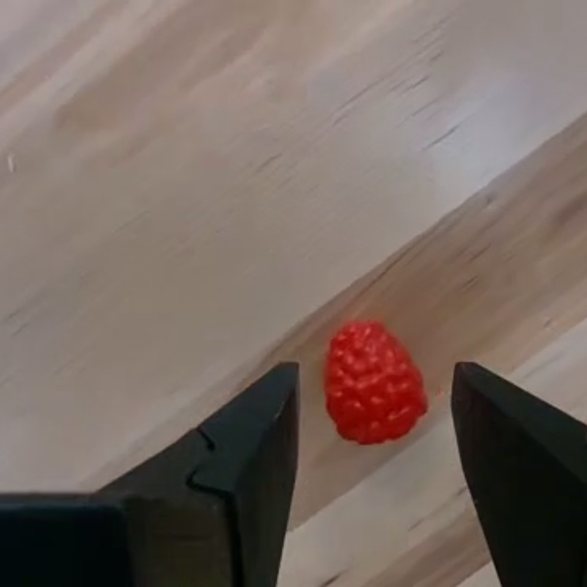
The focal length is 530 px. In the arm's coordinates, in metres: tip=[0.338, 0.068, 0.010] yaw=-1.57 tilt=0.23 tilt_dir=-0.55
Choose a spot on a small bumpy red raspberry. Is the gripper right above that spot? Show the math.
Small bumpy red raspberry: at (372, 375)
Going straight down, the gripper lands at: (379, 379)
Offset right in the picture ≈ -0.002 m
Offset up in the picture ≈ 0.001 m
Picture right, in the arm's axes = (cos(yaw), sin(yaw)) = (cos(-1.57), sin(-1.57)) = (0.001, -1.000)
Picture up, in the arm's axes = (-sin(yaw), cos(yaw)) = (1.000, 0.001)
Move = offset right × picture right + offset up × picture up = -0.002 × (0.001, -1.000) + 0.001 × (1.000, 0.001) = (0.001, 0.002) m
Goal = tip + move = (0.338, 0.068) + (0.001, 0.002) = (0.339, 0.070) m
Length of the move = √(0.001² + 0.002²) = 0.002 m
Lined up (within 0.02 m)? 0.002 < 0.02, so yes
